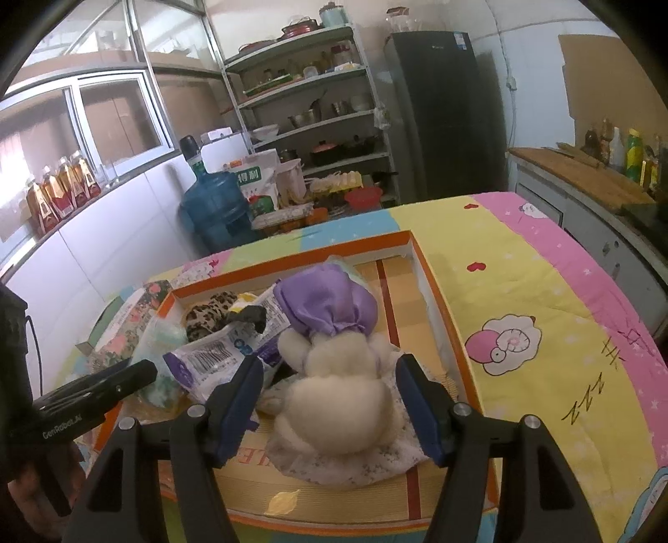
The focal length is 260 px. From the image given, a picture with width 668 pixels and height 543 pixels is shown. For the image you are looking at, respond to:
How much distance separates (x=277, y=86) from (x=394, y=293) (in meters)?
1.933

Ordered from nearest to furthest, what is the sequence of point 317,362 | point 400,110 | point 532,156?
point 317,362 → point 532,156 → point 400,110

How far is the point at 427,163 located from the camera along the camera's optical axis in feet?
4.954

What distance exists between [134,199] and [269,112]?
158.2 centimetres

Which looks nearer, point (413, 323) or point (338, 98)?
point (413, 323)

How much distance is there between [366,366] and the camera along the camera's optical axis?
111 millimetres

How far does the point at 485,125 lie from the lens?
1.277 m

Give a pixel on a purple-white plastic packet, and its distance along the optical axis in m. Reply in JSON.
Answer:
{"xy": [226, 351], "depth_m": 0.147}

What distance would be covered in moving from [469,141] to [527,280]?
1.759 meters

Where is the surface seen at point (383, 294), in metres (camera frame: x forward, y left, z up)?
(0.222, -0.045, -0.002)

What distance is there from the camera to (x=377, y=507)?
0.325 ft

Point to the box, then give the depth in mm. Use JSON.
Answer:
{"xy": [434, 293], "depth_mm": 175}

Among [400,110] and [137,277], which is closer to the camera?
[137,277]

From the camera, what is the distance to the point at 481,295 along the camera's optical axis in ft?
0.615

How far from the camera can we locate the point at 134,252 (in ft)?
2.190

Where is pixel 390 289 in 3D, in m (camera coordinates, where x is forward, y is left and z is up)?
(0.223, -0.052, 0.002)

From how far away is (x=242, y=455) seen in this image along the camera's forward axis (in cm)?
14.1

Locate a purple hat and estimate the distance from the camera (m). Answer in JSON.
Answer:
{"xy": [327, 300], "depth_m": 0.127}

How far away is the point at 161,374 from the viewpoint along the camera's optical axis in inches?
6.37

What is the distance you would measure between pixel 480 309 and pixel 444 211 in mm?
189
